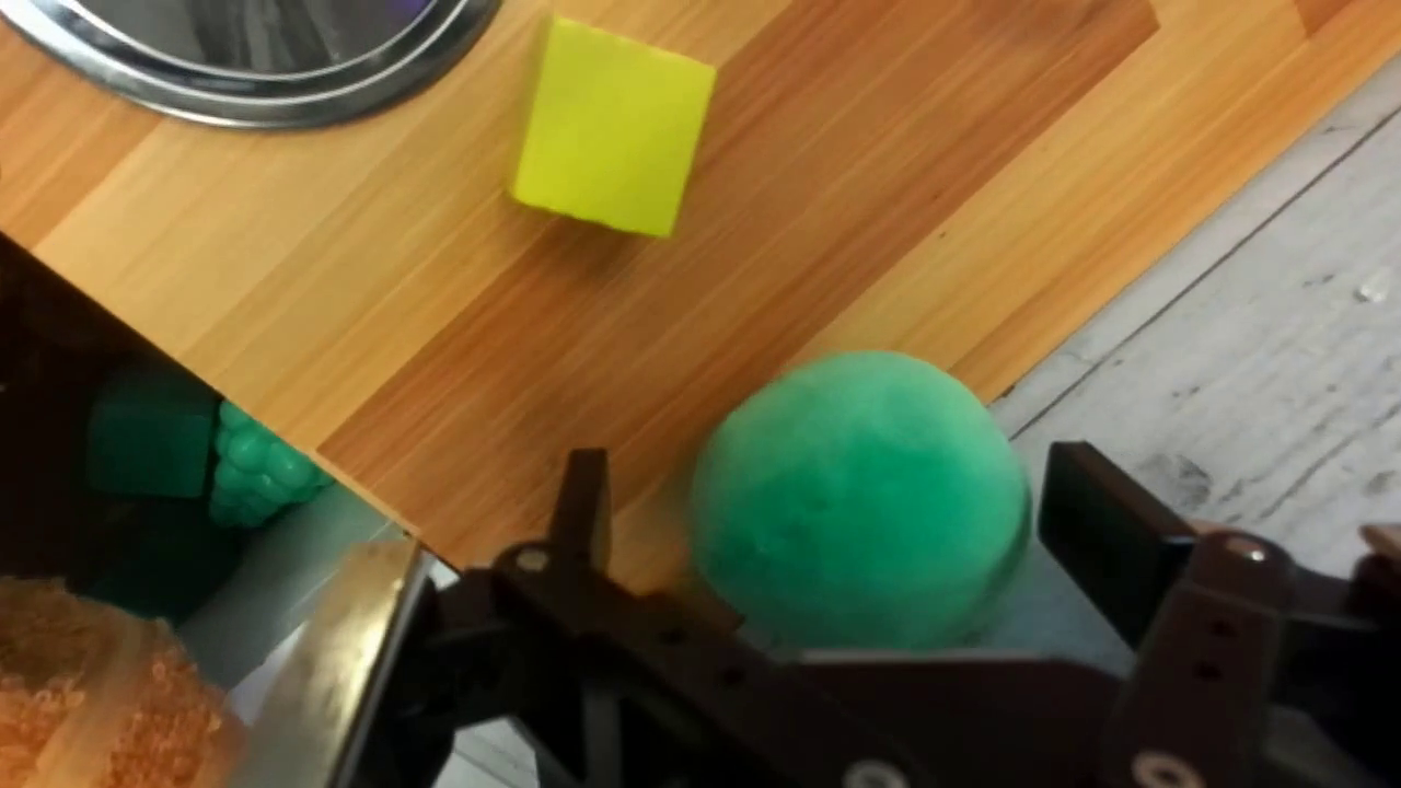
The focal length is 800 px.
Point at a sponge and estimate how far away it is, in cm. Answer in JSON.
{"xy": [620, 105], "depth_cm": 14.5}
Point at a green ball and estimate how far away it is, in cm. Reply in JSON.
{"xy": [863, 494], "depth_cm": 14.8}
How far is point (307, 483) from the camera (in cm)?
25.0
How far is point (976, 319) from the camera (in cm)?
19.6
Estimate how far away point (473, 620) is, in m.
0.11
